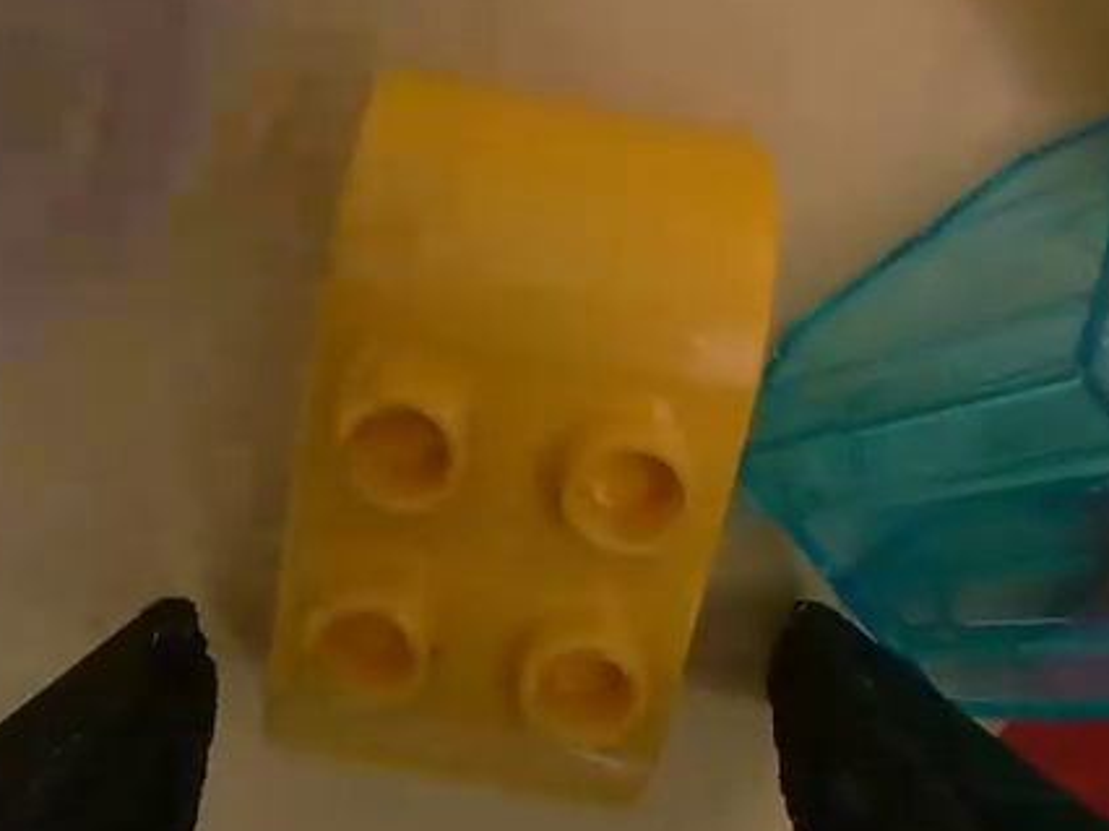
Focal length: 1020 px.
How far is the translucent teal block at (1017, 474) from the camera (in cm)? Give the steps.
Actual size ≈ 4.7 cm
Endpoints: (1017, 157), (1017, 720)
Apparent size = 720 − 157 = 563 px
Depth = focal length × actual size ÷ apparent size = 1020 × 4.7 ÷ 563 = 8.5 cm
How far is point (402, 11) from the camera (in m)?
0.08
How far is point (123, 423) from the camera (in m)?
0.10
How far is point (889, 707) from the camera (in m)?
0.07
